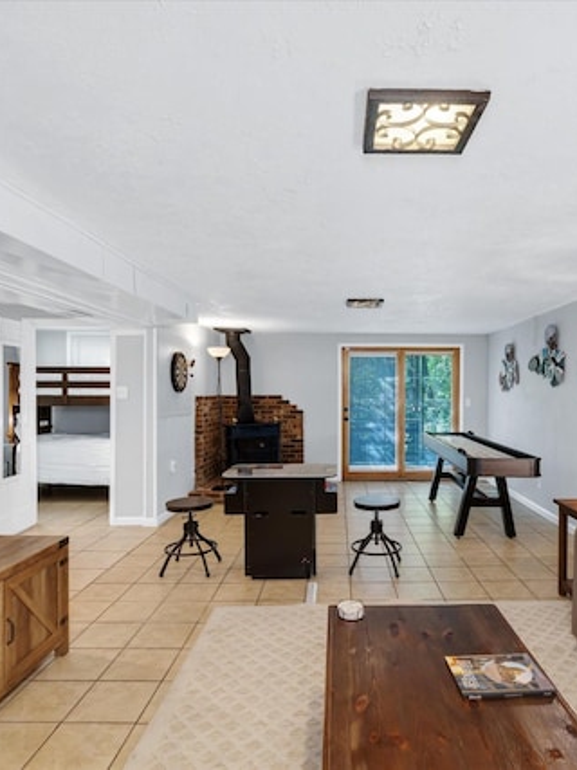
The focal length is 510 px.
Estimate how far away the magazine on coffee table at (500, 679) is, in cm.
179.6
